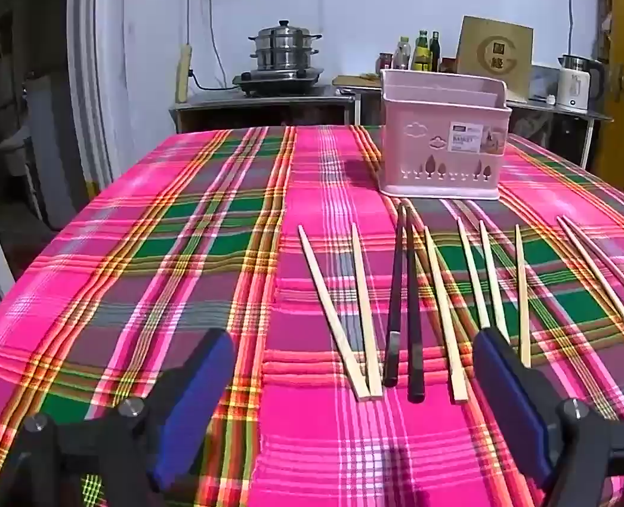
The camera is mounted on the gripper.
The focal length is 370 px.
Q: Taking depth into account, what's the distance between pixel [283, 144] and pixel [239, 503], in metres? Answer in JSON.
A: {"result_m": 0.563}
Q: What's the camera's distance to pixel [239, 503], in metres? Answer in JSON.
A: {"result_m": 0.130}
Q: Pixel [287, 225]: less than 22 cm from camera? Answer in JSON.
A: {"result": false}
